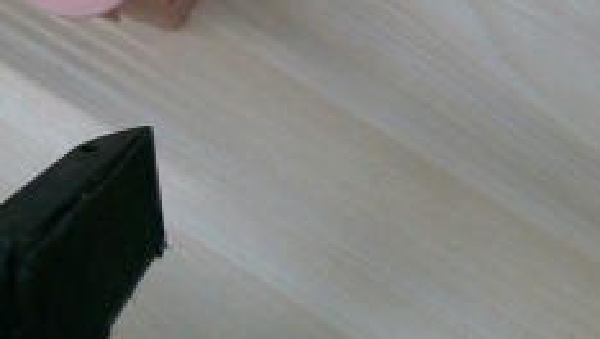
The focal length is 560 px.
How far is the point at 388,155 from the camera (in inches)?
9.19

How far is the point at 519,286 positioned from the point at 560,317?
21 millimetres

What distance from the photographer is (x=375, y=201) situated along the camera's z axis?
23.6cm

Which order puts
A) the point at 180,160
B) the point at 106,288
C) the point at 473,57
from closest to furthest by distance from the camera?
1. the point at 106,288
2. the point at 473,57
3. the point at 180,160

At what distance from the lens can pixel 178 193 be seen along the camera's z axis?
24.7 cm

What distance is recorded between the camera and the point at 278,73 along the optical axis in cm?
23.7

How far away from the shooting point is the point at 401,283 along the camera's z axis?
237 mm

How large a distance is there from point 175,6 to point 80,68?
5.6cm

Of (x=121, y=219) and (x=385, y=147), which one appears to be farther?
(x=385, y=147)

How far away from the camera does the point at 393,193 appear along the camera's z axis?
0.234m

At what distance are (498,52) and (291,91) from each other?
0.292 feet

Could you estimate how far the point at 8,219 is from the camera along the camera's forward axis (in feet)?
0.228

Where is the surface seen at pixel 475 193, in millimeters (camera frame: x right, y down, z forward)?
(74, 10, 230)

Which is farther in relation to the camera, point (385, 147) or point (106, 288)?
point (385, 147)

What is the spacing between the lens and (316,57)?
234 mm

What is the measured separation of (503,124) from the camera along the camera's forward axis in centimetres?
22.6

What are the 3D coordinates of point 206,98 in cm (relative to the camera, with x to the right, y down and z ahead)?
(-3.9, -3.0, 24.2)

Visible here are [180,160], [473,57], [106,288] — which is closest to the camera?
[106,288]

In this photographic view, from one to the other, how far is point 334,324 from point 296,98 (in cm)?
9.7

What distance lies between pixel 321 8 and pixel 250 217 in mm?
93

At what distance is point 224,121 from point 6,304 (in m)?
0.181

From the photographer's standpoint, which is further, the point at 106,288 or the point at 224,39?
the point at 224,39

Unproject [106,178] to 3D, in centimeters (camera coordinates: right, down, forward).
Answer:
(-2.7, 0.1, 8.1)
